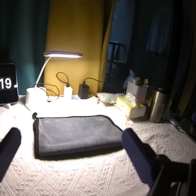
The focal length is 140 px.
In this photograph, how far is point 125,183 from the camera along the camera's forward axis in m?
0.298

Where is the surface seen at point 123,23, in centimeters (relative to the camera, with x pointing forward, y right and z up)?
(241.9, 57.3, 146.6)

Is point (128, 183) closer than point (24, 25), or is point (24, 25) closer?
point (128, 183)

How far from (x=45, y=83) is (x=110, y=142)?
392 millimetres

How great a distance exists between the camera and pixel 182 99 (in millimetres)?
1170

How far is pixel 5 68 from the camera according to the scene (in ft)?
1.607

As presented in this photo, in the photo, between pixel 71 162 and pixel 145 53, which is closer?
pixel 71 162

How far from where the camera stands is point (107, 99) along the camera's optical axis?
690 millimetres

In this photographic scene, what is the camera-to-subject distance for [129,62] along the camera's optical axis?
254.6cm

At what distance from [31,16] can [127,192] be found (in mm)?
726

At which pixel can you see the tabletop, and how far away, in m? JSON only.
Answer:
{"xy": [62, 184], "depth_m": 0.262}

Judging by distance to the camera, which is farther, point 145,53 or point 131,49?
point 131,49

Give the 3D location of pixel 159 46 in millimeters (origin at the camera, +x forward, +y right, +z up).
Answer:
(1834, 992, 766)

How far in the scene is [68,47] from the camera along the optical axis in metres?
0.585

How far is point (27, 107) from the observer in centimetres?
52.8

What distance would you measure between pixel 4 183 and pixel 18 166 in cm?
6.6

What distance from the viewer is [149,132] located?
0.540m

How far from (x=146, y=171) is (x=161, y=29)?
223.7 cm
